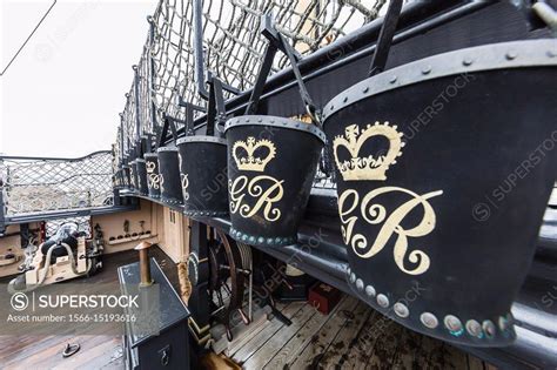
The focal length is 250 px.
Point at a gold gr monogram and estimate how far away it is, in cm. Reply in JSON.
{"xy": [371, 204], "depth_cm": 33.2}
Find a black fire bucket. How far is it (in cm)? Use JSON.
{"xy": [270, 176], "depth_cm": 48.2}
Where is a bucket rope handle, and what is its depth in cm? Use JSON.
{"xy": [268, 65], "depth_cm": 54.1}
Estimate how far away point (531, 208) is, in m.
0.289
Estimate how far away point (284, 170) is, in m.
0.479
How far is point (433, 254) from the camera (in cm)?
30.1
